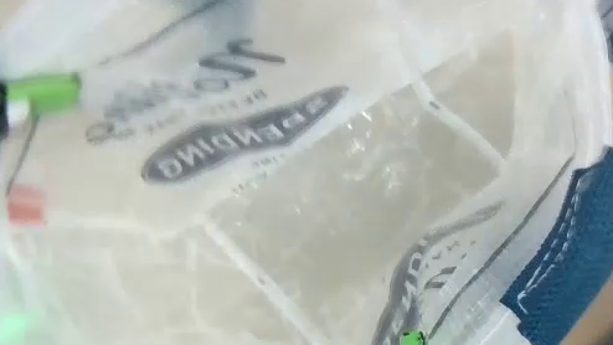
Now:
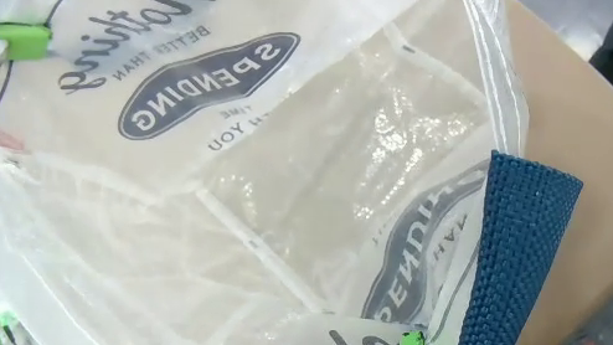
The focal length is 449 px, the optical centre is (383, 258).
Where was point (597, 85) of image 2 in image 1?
out of view
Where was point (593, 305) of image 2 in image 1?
out of view
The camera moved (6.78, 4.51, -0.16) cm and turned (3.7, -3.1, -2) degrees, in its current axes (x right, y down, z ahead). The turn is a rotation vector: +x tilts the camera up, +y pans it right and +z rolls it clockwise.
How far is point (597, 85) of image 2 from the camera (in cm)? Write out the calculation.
Match in image 1: out of view, so can't triangulate
Depth by eye ≈ 34.6 cm
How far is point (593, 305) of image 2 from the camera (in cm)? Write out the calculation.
Match in image 1: out of view, so can't triangulate
Depth by eye ≈ 37.7 cm
